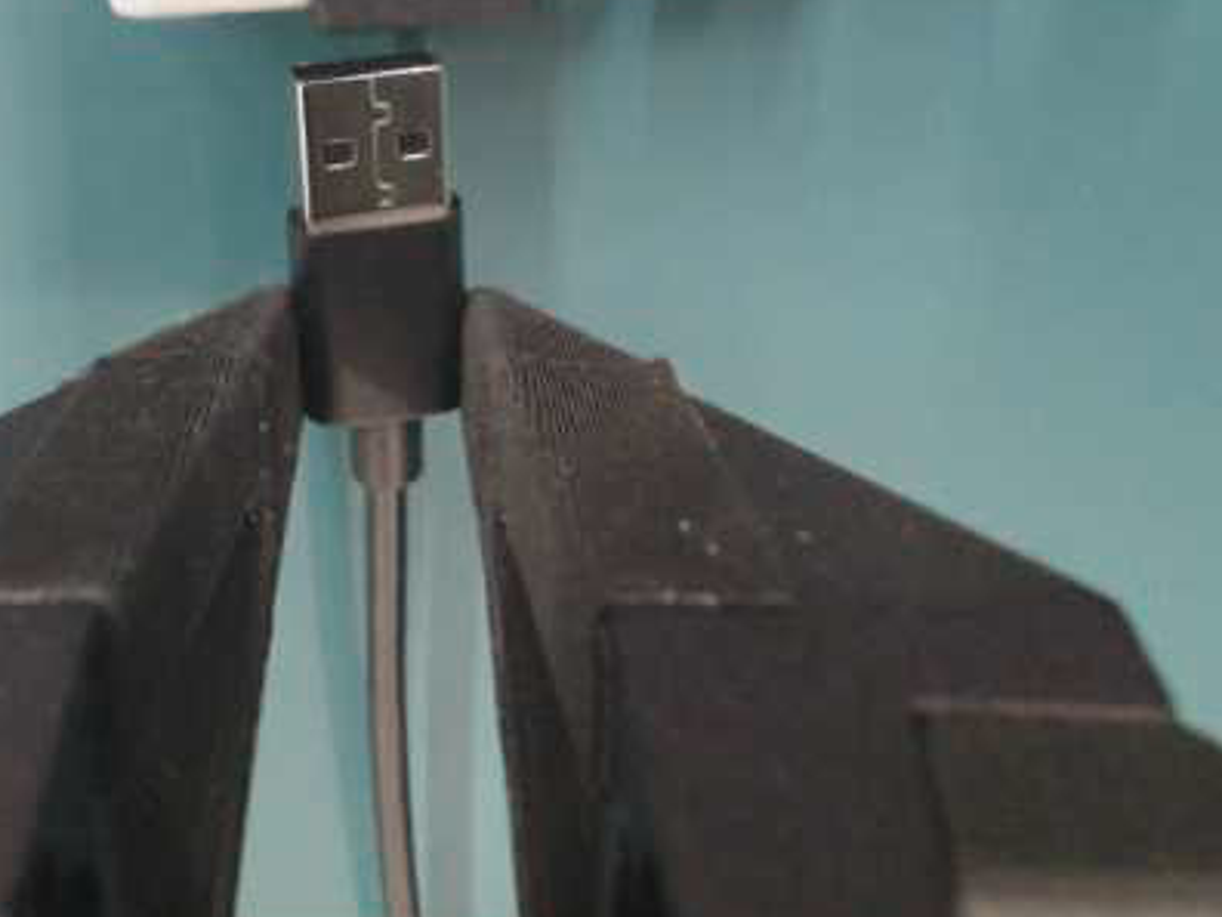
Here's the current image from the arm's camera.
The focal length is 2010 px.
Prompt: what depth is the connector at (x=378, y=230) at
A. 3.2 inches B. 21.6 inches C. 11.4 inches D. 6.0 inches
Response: D.

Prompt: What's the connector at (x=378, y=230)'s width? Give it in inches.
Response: 0.5 inches

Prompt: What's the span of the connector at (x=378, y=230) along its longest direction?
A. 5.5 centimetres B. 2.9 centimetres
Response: B.

